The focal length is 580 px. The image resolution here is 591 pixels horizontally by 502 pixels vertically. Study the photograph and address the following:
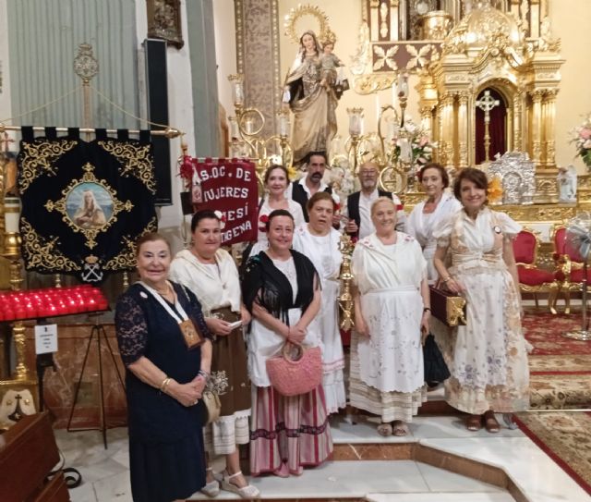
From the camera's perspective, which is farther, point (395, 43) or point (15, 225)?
point (395, 43)

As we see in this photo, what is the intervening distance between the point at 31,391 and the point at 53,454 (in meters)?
0.74

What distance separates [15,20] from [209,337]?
3.77 metres

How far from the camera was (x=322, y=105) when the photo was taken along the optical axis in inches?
328

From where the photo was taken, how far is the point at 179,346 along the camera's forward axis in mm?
2658

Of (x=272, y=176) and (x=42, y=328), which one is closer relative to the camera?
(x=42, y=328)

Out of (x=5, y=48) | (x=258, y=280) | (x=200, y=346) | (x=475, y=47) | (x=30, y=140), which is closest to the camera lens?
(x=200, y=346)

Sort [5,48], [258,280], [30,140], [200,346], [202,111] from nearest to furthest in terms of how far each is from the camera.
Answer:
[200,346]
[258,280]
[30,140]
[5,48]
[202,111]

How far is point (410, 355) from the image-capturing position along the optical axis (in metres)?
3.77

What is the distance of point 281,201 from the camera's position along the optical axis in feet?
14.6

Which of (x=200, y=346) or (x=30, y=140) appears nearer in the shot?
(x=200, y=346)

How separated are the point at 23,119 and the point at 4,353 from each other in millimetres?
2021

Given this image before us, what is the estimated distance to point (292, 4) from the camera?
36.0ft

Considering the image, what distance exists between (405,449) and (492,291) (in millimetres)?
1200

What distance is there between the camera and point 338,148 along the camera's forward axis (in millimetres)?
9125

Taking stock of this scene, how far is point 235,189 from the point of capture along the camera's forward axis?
4465 millimetres

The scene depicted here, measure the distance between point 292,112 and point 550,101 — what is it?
455 cm

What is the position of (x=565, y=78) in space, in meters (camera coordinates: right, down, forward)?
(5.32, -3.40, 11.48)

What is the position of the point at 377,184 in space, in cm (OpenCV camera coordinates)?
(71, -58, 505)

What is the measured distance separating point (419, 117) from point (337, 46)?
6.97ft

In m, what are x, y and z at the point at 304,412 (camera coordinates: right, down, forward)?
(0.05, 1.00, 3.62)

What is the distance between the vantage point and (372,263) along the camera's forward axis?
3.77 meters

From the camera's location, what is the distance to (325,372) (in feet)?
12.9
